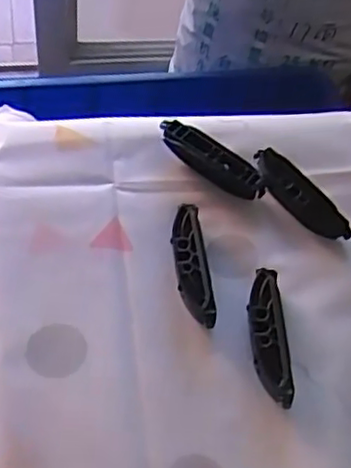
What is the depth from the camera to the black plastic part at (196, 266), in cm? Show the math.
Edges: (182, 203), (204, 327)
Real size across the line of sight ~ 7.5 cm
Size in the image = sqrt((204 - 182)**2 + (327 - 203)**2) = 126 px
Focal length ~ 660 px
Distance from the camera = focal length * real size / size in the image = 660 * 7.5 / 126 = 39.3 cm
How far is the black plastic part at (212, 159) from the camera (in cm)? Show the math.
Edges: (159, 125), (263, 194)
Real size across the line of sight ~ 8.3 cm
Size in the image = sqrt((263 - 159)**2 + (194 - 125)**2) = 125 px
Distance from the camera = focal length * real size / size in the image = 660 * 8.3 / 125 = 43.8 cm
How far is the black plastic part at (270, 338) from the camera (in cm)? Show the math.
Edges: (262, 267), (284, 408)
Real size across the line of sight ~ 8.0 cm
Size in the image = sqrt((284 - 262)**2 + (408 - 267)**2) = 143 px
Distance from the camera = focal length * real size / size in the image = 660 * 8.0 / 143 = 36.9 cm
